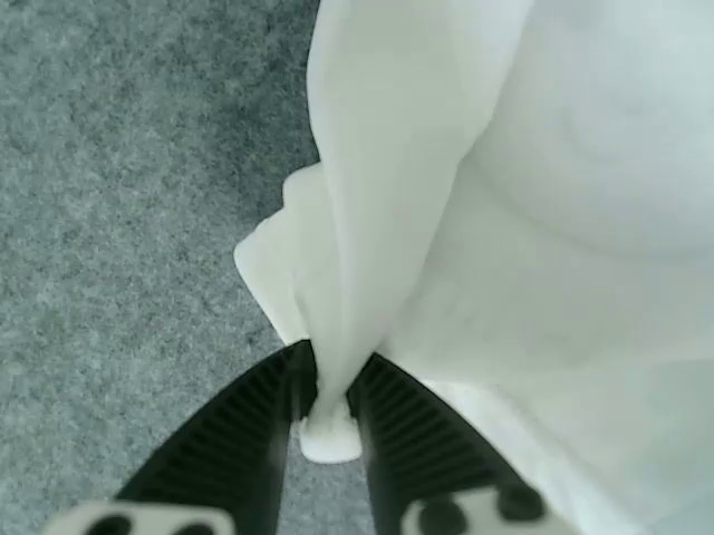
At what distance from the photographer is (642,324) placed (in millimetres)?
144

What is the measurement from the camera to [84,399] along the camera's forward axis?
17.9 centimetres

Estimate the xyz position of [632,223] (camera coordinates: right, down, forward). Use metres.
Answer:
(0.077, -0.013, 0.140)

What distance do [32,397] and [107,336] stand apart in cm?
4.1

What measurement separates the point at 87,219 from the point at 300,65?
84 millimetres

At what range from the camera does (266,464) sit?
90mm

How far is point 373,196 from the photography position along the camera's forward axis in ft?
0.440

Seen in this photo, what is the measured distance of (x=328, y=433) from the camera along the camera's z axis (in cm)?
12.5

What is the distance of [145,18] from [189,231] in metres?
0.061

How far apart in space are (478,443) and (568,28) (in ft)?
0.346

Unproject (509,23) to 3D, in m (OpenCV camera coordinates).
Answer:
(0.039, -0.063, 0.129)

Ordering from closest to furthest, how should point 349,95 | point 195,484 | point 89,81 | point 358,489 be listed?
point 195,484 < point 349,95 < point 89,81 < point 358,489

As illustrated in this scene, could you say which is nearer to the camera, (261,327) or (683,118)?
(683,118)

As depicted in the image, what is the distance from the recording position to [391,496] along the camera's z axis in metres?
0.085

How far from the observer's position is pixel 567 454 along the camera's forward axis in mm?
152

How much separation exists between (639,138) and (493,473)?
0.327 ft

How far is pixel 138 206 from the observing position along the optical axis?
15.8 cm

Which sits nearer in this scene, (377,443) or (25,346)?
(377,443)

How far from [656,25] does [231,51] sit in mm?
111

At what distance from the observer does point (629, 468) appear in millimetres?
152

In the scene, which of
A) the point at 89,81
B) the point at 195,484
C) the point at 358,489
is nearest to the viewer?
the point at 195,484

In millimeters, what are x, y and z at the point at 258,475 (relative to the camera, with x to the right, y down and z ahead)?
(-17, 35, 87)

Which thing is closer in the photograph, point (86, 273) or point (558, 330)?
point (558, 330)
